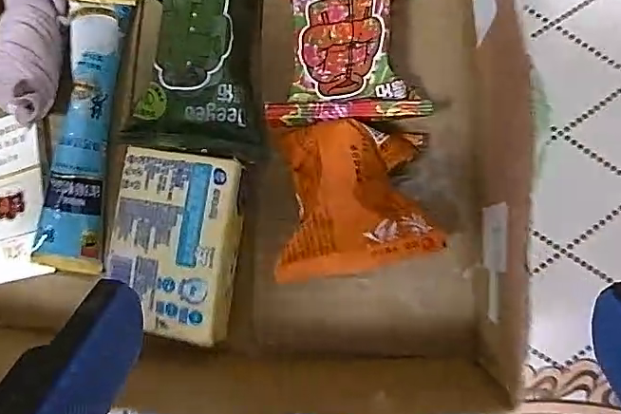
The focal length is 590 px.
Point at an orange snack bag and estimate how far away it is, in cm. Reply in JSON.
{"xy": [351, 199], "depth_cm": 26.3}
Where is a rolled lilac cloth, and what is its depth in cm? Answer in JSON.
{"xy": [29, 40], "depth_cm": 31.0}
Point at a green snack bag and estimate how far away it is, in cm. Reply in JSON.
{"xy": [199, 47], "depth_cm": 30.2}
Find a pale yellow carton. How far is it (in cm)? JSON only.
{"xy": [178, 238], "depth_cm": 27.4}
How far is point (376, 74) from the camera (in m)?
0.295
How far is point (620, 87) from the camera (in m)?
0.332
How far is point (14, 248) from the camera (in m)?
0.305
